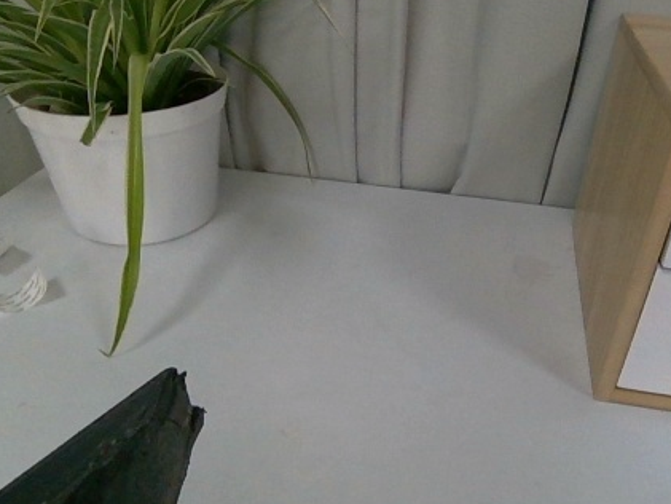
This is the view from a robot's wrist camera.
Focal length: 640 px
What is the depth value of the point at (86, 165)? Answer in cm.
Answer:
54.4 cm.
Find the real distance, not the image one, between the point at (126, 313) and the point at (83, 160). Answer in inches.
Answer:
5.9 in.
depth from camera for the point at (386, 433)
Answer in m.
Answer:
0.413 m.
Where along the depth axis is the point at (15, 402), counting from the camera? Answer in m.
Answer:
0.438 m.
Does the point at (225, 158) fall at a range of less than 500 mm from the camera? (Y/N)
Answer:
N.
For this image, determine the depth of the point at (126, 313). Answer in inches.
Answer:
18.5 in.
